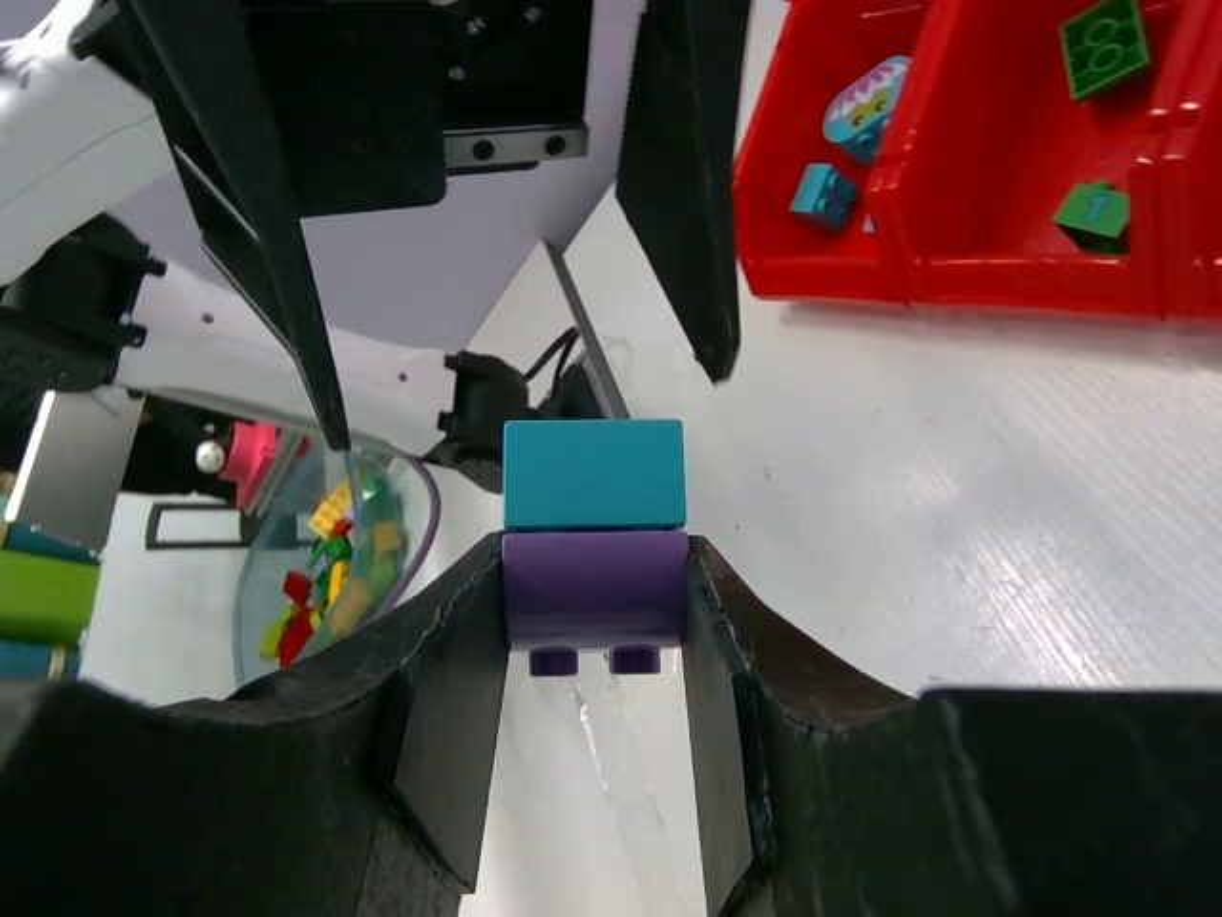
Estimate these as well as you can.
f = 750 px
(1) Reading the image from left to right, which do you come to first, the green brick at [1104, 48] or the purple brick at [583, 591]?
Solution: the purple brick
(2) Is it wrong to say the green brick at [1104, 48] isn't to the left of the purple brick at [583, 591]?
Solution: no
(3) Which of the green brick at [1104, 48] or the purple brick at [583, 591] has the larger y coordinate if y increases downward in the image?
Solution: the purple brick
